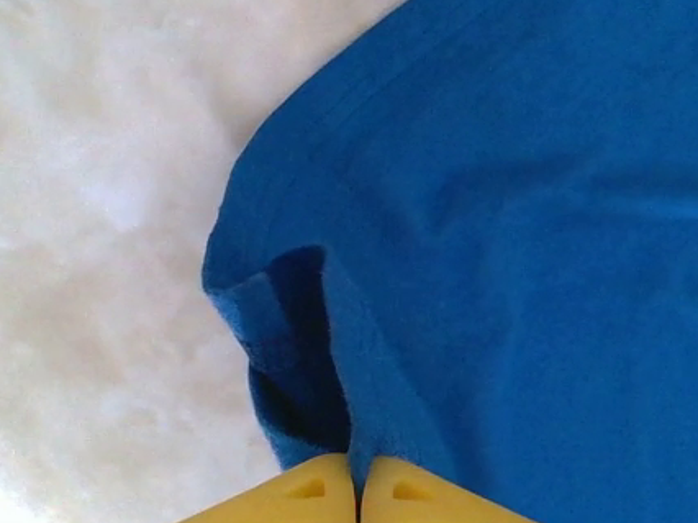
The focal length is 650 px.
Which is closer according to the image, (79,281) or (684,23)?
(79,281)

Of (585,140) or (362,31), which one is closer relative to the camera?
(362,31)

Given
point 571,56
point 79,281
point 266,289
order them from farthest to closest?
point 571,56 > point 79,281 > point 266,289

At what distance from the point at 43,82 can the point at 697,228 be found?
0.244 meters

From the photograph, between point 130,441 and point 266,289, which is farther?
point 130,441

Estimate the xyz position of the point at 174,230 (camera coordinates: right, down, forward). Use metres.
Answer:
(-0.052, -0.009, 0.191)

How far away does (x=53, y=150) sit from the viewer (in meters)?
0.177

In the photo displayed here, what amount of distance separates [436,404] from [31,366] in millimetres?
128

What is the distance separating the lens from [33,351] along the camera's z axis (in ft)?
0.594

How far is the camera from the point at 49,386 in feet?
0.602

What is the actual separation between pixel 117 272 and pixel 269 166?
5.5 cm

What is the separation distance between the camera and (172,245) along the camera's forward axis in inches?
7.54

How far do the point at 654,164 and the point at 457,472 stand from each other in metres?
0.141

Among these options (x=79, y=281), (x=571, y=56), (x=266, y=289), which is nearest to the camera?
(x=266, y=289)

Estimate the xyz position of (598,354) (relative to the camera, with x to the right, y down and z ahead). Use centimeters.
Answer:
(9.7, 3.6, 24.9)

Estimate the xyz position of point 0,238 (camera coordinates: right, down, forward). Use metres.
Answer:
(-0.095, -0.006, 0.175)

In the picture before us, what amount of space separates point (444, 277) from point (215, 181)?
0.273ft

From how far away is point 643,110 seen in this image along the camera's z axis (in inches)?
9.71

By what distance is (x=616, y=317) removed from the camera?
25.1 cm

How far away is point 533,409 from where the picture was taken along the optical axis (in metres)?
0.242

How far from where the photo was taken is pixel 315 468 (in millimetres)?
86

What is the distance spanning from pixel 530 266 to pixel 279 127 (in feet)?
0.339

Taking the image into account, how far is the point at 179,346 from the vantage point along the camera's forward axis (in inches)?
7.70
